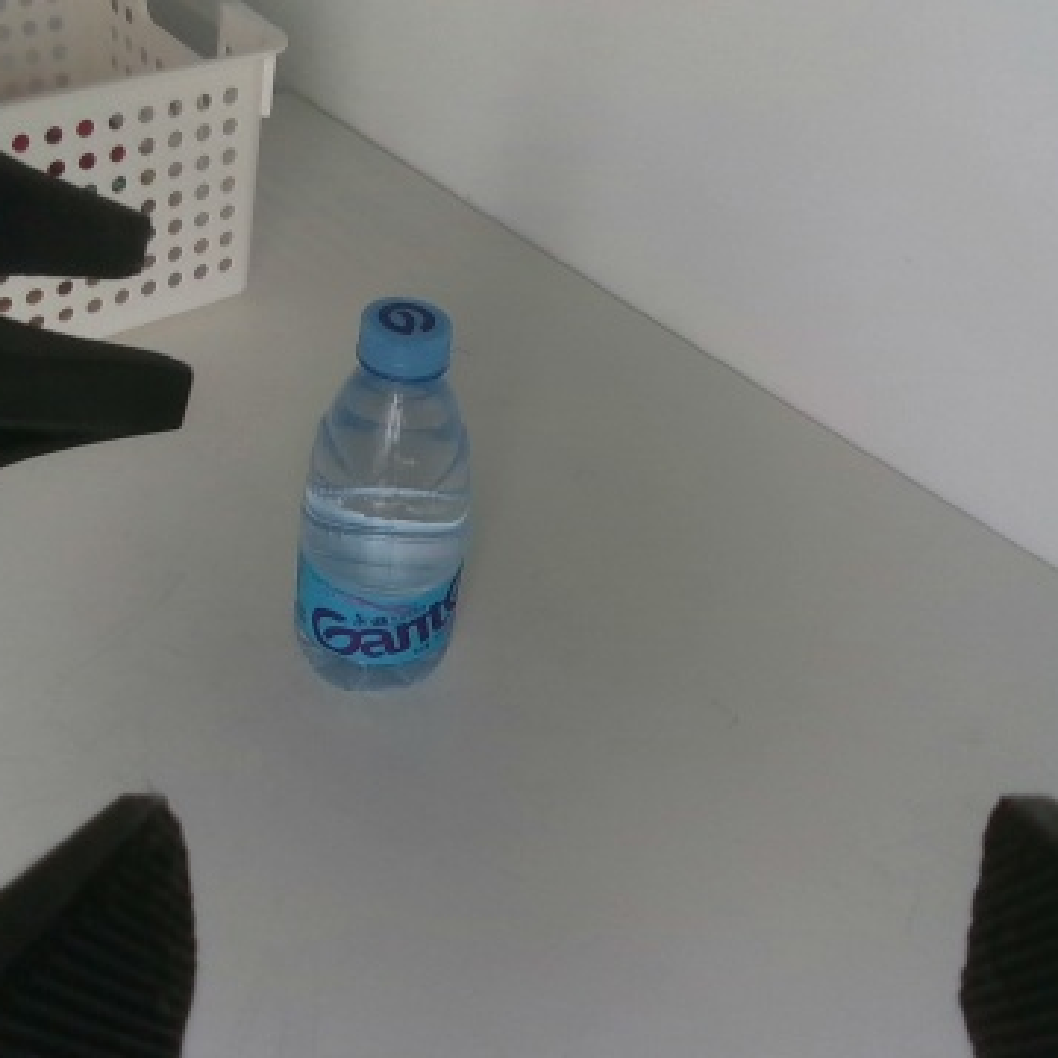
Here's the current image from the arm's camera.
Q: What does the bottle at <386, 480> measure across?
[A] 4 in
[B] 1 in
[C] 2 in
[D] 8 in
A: [C]
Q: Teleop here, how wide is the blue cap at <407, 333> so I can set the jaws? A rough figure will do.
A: 1 in.
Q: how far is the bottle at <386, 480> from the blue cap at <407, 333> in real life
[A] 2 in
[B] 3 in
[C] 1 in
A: [A]
